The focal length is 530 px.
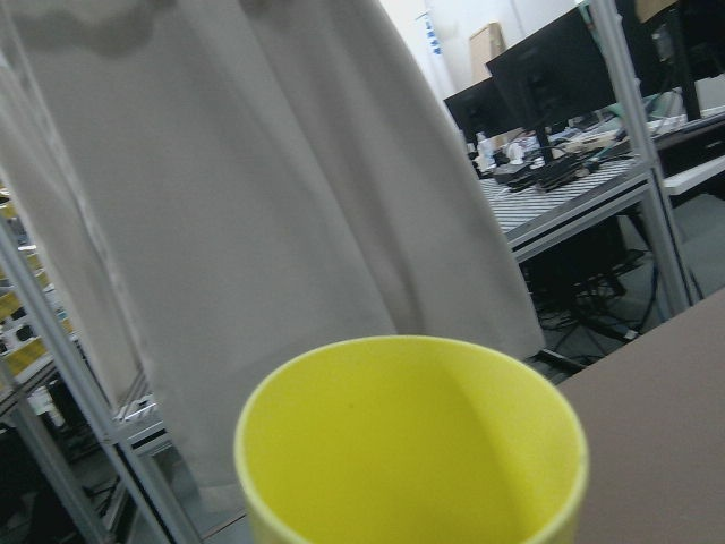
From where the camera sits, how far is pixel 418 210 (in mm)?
820

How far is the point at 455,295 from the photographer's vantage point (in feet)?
2.770

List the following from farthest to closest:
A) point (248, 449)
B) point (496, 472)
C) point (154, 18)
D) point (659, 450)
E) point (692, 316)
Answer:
point (154, 18)
point (692, 316)
point (659, 450)
point (496, 472)
point (248, 449)

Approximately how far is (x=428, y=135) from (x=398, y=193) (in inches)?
3.88

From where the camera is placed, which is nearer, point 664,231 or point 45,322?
point 45,322

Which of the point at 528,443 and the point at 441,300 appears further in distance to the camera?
the point at 441,300

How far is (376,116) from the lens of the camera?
0.808 meters

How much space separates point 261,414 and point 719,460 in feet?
0.944

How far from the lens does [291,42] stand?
768 mm

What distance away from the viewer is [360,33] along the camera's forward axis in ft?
2.529

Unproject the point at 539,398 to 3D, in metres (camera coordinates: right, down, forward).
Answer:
(0.044, 0.031, 0.129)

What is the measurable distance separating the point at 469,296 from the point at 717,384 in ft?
1.661

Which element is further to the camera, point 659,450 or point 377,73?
point 377,73

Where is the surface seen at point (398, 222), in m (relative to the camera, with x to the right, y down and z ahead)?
(0.056, -0.081, 0.831)

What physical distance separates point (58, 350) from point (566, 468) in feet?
3.112

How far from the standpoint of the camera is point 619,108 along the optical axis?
45.73 inches

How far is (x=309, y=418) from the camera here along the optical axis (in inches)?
5.72

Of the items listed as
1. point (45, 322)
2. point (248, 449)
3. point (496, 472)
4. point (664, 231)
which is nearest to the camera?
point (248, 449)

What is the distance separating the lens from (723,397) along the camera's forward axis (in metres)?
0.335

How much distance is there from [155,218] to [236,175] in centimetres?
13.6

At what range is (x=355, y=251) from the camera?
797 mm

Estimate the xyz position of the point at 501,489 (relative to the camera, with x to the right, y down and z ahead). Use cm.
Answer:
(3.9, 6.0, 14.6)

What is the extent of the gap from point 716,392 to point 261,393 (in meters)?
0.336
